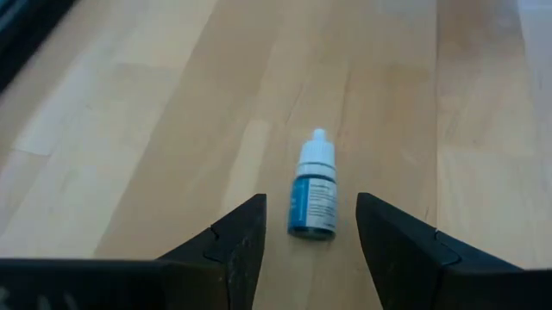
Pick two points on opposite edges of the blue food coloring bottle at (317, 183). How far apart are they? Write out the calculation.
Physical size ≈ 1.9 cm
Edge pixels: (293, 181), (336, 186)
Size in pixels = √((336 − 293)² + (186 − 181)²) = 43 px
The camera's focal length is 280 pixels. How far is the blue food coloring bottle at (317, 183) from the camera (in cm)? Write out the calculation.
Depth = focal length × physical size / size in pixels = 280 × 1.9 / 43 = 12.4 cm
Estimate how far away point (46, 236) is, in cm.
11.8
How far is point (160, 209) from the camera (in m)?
0.123
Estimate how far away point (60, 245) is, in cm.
11.7
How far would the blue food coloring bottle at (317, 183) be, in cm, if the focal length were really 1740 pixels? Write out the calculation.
Depth = focal length × physical size / size in pixels = 1740 × 1.9 / 43 = 76.9 cm
